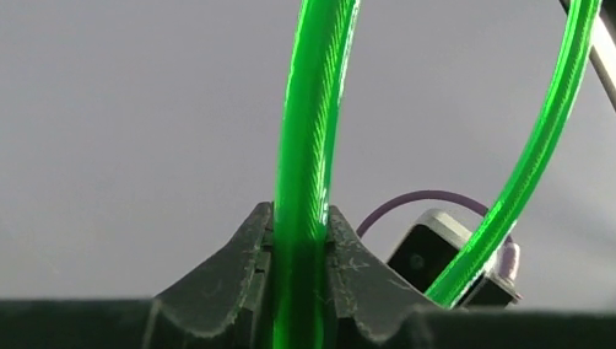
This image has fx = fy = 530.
The spot at (276, 316) closer than the spot at (127, 242)? -> Yes
The spot at (363, 35) from the spot at (76, 272), distance? -> 49.6 cm
Guess how far the spot at (331, 15) is from the lens. -> 9.9 cm
